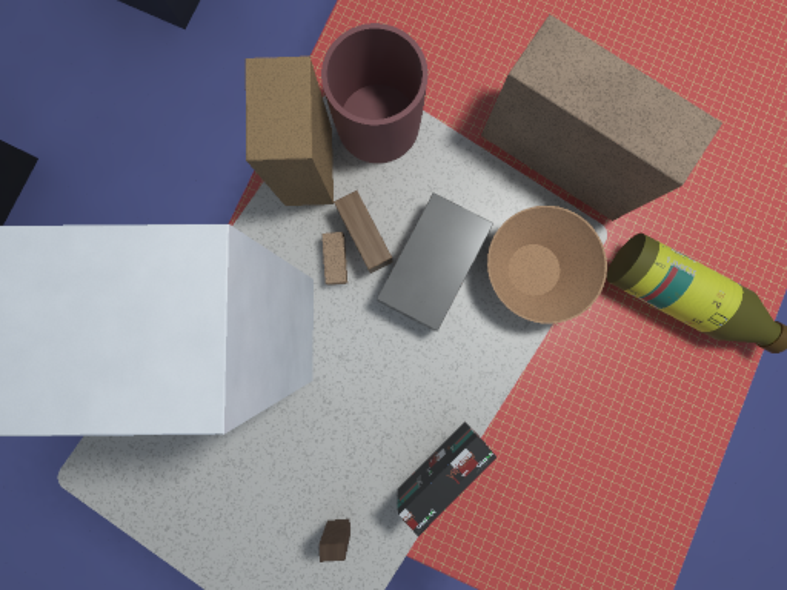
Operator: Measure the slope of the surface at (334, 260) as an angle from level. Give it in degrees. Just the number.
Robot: 0
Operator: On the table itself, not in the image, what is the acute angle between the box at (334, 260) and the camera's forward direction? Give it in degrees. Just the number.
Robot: 4
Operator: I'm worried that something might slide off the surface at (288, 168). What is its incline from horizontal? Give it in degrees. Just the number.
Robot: 90
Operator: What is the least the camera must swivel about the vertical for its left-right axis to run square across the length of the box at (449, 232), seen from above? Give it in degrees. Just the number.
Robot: 28
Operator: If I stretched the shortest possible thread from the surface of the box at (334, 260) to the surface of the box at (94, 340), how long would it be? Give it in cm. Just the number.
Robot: 1.5
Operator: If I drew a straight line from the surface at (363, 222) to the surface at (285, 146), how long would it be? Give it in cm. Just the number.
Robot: 11.6
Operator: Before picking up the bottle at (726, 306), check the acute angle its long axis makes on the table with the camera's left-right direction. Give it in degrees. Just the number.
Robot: 29
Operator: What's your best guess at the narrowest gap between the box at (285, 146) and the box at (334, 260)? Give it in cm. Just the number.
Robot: 3.5
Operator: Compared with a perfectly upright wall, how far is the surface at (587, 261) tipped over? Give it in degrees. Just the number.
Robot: 35
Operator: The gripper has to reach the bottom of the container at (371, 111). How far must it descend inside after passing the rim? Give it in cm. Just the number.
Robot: 8.8
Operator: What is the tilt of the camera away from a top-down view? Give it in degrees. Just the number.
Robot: 5
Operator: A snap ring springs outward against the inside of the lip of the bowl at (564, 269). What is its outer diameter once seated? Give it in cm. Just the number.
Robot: 11.3
